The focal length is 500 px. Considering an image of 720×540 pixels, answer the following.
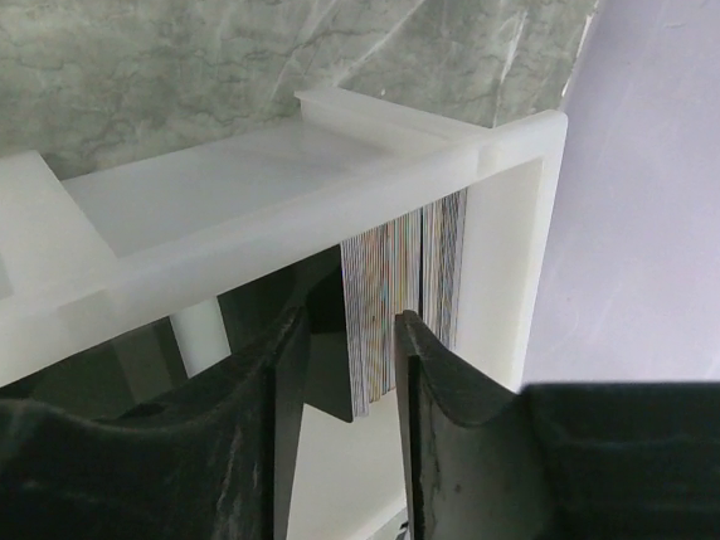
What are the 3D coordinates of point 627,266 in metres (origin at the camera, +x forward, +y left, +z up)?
(0.301, -0.166, 0.002)

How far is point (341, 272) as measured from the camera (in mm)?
140

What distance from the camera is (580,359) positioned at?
32.5 centimetres

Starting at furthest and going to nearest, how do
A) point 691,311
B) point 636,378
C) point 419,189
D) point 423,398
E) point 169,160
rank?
1. point 636,378
2. point 691,311
3. point 169,160
4. point 419,189
5. point 423,398

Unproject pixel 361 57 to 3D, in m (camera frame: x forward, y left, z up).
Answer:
(0.177, -0.001, 0.077)

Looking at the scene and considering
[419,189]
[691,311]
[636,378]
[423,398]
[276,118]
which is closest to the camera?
[423,398]

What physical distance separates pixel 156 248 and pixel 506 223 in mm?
113

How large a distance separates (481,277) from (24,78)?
0.148 meters

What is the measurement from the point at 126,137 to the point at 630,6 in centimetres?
30.5

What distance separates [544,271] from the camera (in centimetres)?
34.2

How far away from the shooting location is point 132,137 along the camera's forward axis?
14.0 cm

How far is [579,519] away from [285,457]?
0.100 m

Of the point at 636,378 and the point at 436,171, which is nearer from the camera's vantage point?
the point at 436,171

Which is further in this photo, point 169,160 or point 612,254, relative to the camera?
point 612,254

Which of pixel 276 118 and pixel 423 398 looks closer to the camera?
pixel 423 398

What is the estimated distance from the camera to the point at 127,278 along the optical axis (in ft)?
0.275

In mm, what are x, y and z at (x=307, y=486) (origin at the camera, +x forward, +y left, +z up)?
(163, 17, -70)

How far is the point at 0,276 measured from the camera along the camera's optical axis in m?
0.096

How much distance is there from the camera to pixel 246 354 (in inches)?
4.17

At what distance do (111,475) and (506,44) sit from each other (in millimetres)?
232

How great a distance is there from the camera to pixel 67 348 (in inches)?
3.23

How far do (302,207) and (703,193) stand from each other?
10.49 inches

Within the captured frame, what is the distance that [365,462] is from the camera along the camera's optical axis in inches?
6.68
